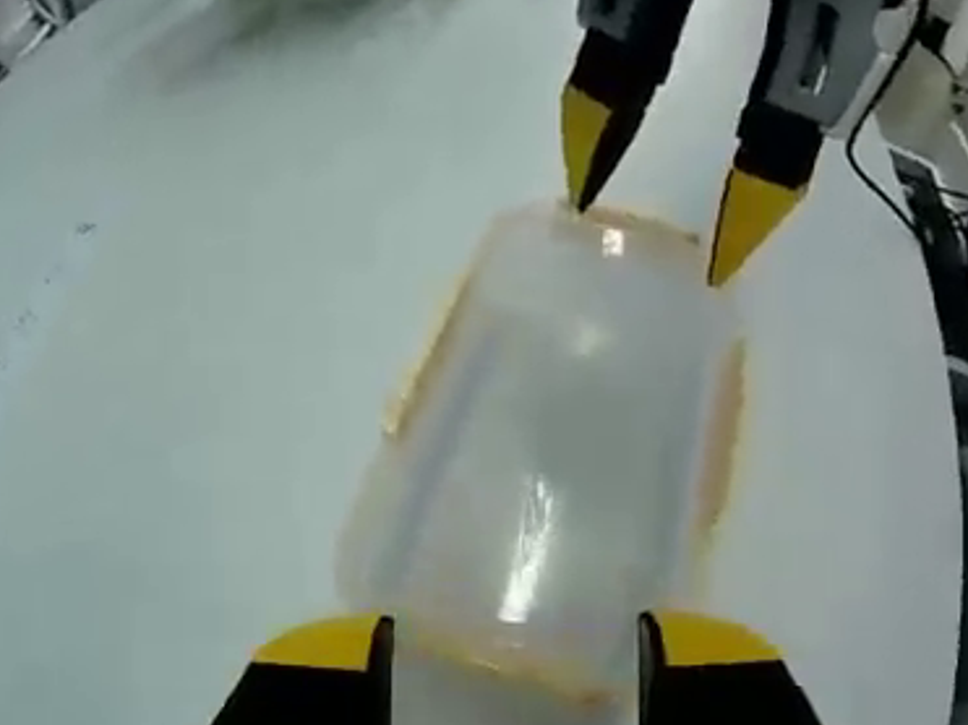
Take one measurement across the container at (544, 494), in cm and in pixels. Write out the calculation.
True size ≈ 15.5 cm
Edges: (401, 395), (724, 493)
Size in pixels = √((724 − 401)² + (493 − 395)²) = 338 px
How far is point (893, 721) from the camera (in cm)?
17.9
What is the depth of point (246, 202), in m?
0.312
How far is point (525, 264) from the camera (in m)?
0.296
